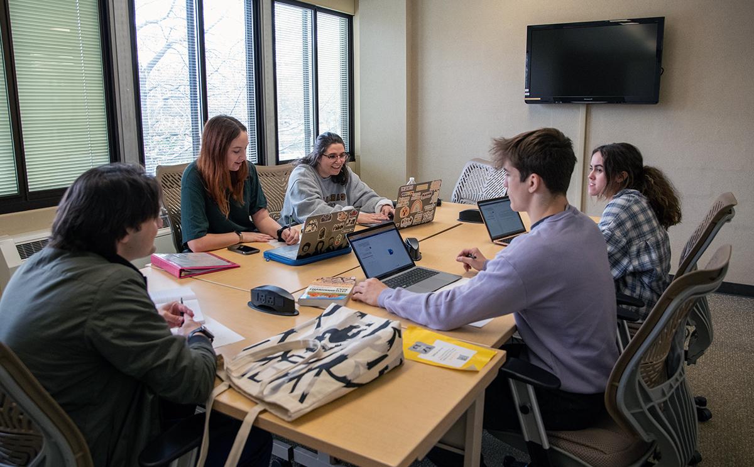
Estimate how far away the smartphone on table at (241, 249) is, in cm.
276.3
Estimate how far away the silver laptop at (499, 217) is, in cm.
309.0
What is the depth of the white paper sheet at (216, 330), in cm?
171.5
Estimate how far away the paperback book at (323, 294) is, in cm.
199.0
